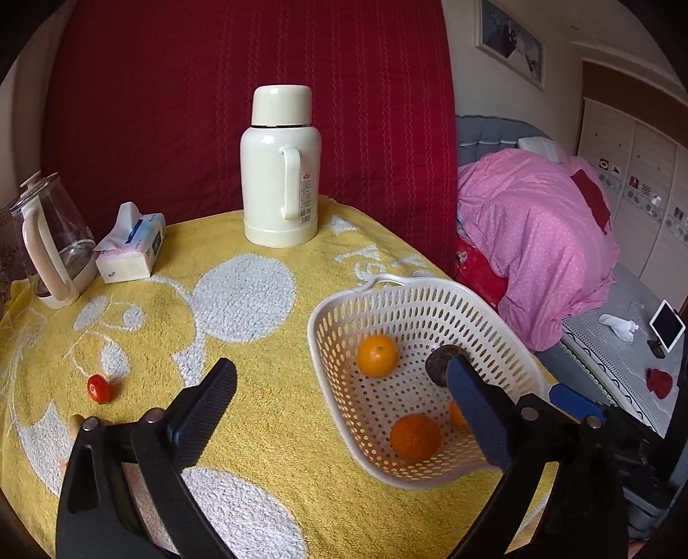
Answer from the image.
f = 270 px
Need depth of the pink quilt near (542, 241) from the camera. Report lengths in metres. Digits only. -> 0.812
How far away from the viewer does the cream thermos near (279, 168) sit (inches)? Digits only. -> 12.8
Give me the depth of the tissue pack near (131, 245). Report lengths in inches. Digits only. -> 11.5
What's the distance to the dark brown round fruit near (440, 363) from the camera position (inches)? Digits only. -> 8.9
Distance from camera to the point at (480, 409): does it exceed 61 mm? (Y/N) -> Y.
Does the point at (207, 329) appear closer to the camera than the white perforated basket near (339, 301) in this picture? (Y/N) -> N.
